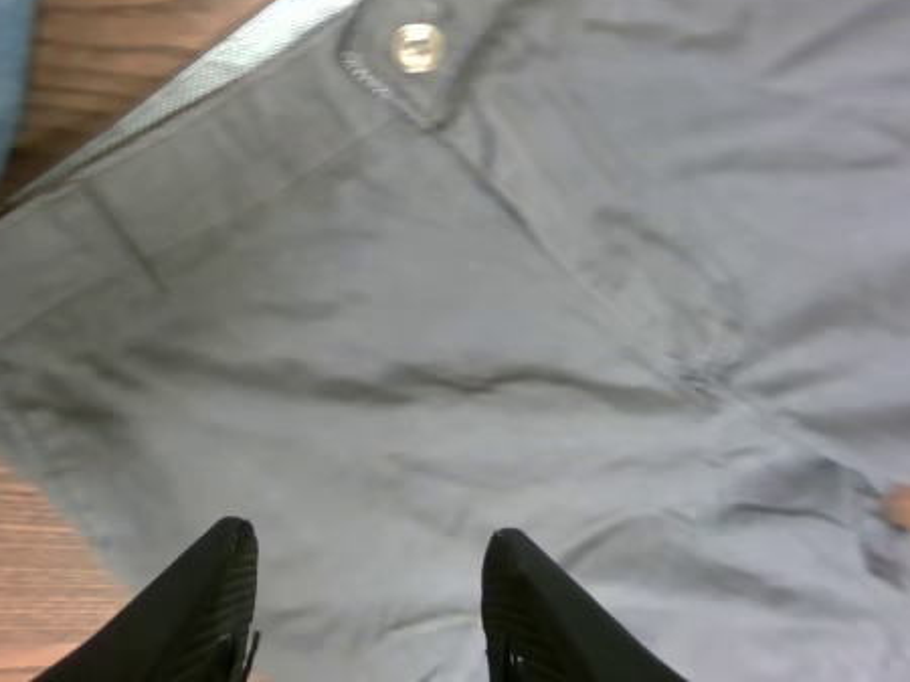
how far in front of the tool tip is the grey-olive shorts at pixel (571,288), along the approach Approximately 7.0 in
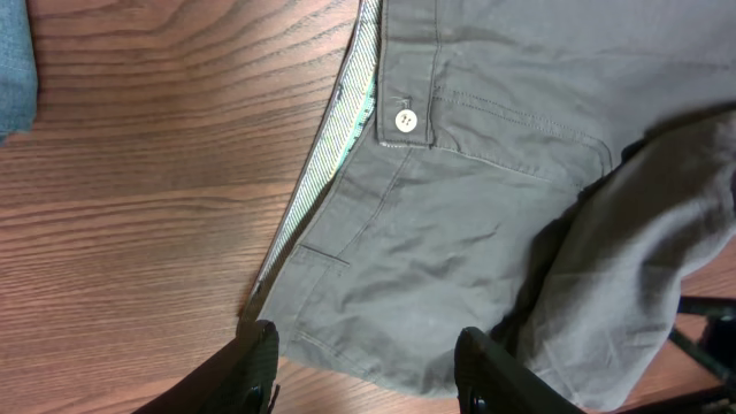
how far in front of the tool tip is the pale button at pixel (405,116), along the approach Approximately 7.7 in
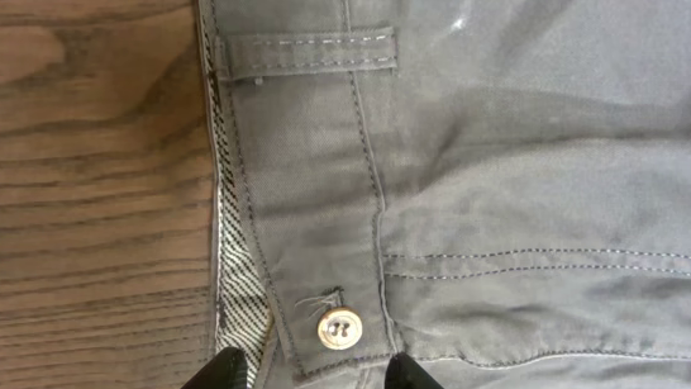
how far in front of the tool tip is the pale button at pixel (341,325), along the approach Approximately 1.9 in
